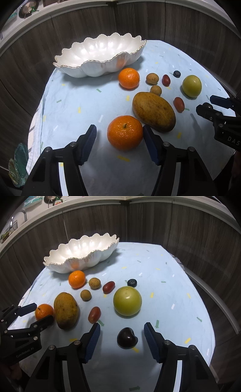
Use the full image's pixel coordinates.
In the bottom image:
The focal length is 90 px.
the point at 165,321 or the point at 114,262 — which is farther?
the point at 114,262

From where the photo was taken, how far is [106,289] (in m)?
0.188

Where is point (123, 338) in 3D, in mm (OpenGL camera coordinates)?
(3, -50, -114)

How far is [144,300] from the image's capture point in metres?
0.177

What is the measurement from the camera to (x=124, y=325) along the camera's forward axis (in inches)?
5.75

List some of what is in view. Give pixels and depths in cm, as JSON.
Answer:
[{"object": "dark cherry", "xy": [127, 338], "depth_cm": 11.3}, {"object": "green-yellow round fruit", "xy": [127, 300], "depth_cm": 13.3}]

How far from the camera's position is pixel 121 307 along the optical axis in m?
0.137

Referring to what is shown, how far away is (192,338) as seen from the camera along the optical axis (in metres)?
0.115

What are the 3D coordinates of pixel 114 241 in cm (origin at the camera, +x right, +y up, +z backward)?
(-2.7, 21.8, -29.1)

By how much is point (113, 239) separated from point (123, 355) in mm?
362

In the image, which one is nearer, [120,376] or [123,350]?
[120,376]

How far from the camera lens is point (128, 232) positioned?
0.581m

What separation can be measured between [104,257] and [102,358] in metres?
0.246

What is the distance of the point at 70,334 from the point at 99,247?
14.01 inches

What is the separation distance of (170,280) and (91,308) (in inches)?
7.81

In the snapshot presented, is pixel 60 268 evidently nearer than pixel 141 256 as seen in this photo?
Yes

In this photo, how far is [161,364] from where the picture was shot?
0.100 m

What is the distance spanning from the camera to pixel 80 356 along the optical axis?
6.1 centimetres
